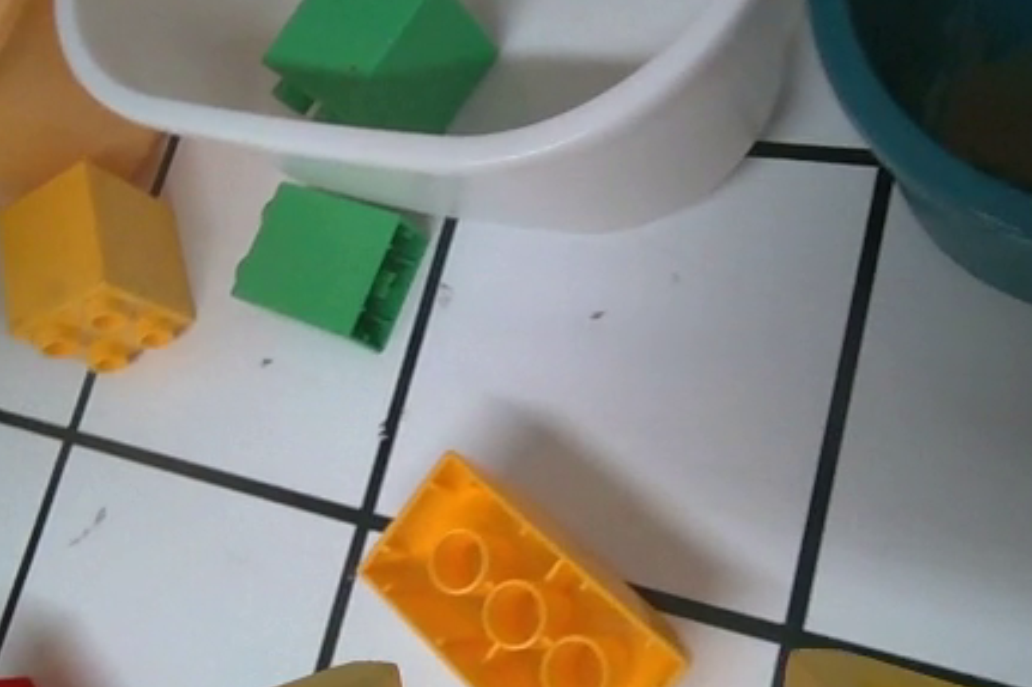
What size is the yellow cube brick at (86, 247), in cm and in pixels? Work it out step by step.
Physical span ≈ 5.2 cm
Endpoints: (69, 171), (113, 369)
Span in pixels = √((113 − 69)² + (369 − 171)²) = 203 px
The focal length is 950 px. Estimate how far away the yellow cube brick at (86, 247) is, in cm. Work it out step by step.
Distance from the camera = focal length × physical span ÷ span in pixels = 950 × 5.2 ÷ 203 = 24.3 cm
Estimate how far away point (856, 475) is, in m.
0.184
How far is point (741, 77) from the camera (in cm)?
16.8
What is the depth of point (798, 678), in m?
0.085
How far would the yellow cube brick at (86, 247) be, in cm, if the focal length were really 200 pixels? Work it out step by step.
Distance from the camera = focal length × physical span ÷ span in pixels = 200 × 5.2 ÷ 203 = 5.1 cm
